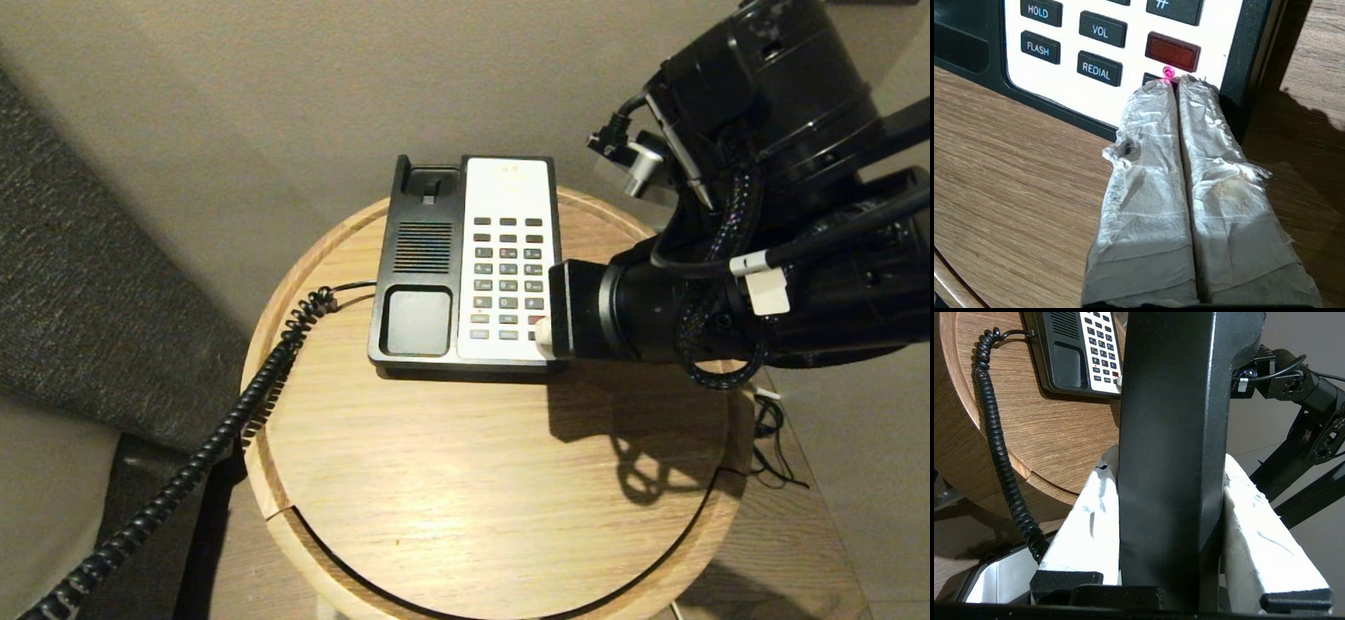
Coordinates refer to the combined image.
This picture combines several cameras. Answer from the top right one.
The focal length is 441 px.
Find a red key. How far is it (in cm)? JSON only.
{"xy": [1173, 52], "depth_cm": 11.4}
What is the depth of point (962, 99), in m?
0.21
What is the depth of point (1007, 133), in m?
0.20
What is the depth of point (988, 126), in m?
0.21
